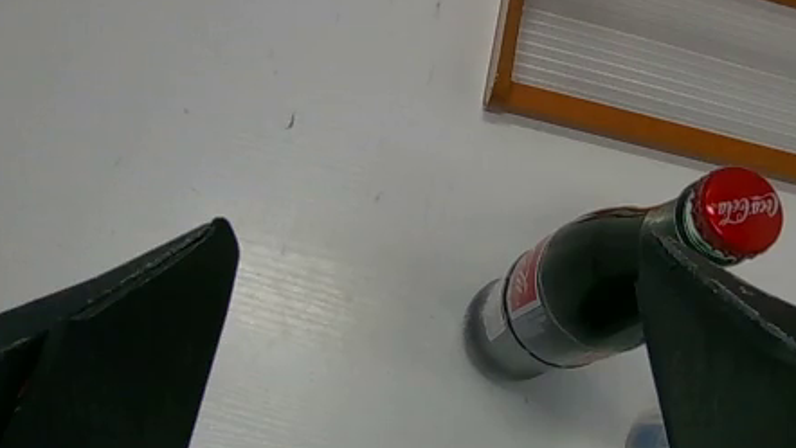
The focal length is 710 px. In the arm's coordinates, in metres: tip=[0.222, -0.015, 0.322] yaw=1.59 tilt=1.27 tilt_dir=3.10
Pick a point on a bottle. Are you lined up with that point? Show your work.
Bottle: at (562, 310)
Spot straight below the gripper: (346, 376)
Offset right in the picture ≈ 0.075 m
Offset up in the picture ≈ 0.013 m
Picture right, in the arm's axes = (cos(yaw), sin(yaw)) = (cos(1.59), sin(1.59)) = (-0.019, 1.000)
Picture up, in the arm's axes = (-sin(yaw), cos(yaw)) = (-1.000, -0.019)
Move = offset right × picture right + offset up × picture up = 0.075 × (-0.019, 1.000) + 0.013 × (-1.000, -0.019) = (-0.014, 0.075) m
Target = tip + move = (0.222, -0.015) + (-0.014, 0.075) = (0.208, 0.060) m
Length of the move = √((-0.014)² + 0.075²) = 0.076 m
Lined up (within 0.02 m)? 0.076 ≥ 0.02, so no
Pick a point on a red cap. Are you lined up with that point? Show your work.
Red cap: at (739, 218)
Spot straight below the gripper: (346, 376)
Offset right in the picture ≈ 0.093 m
Offset up in the picture ≈ 0.022 m
Picture right, in the arm's axes = (cos(yaw), sin(yaw)) = (cos(1.59), sin(1.59)) = (-0.019, 1.000)
Picture up, in the arm's axes = (-sin(yaw), cos(yaw)) = (-1.000, -0.019)
Move = offset right × picture right + offset up × picture up = 0.093 × (-0.019, 1.000) + 0.022 × (-1.000, -0.019) = (-0.024, 0.093) m
Target = tip + move = (0.222, -0.015) + (-0.024, 0.093) = (0.198, 0.078) m
Length of the move = √((-0.024)² + 0.093²) = 0.096 m
Lined up (within 0.02 m)? 0.096 ≥ 0.02, so no
